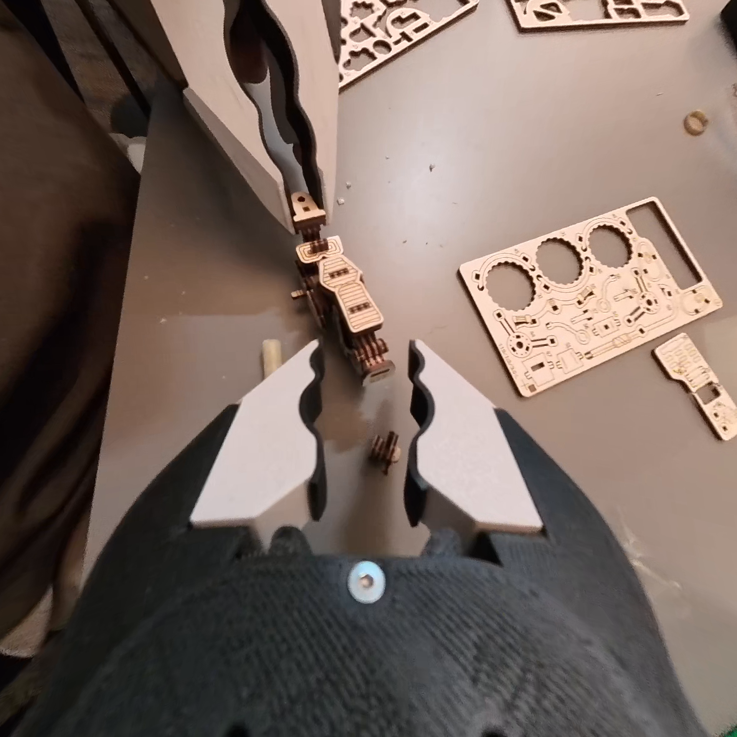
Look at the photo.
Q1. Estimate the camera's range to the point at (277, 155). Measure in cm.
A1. The camera is 19.9cm from the point at (277, 155).

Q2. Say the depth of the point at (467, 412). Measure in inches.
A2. That's 3.6in.

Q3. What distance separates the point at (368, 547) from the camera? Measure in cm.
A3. That's 15.8cm.

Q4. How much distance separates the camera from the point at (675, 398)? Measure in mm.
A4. Somewhere near 196mm.

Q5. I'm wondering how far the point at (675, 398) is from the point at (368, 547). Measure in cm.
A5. roughly 21.1cm

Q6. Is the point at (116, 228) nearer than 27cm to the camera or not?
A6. Yep.

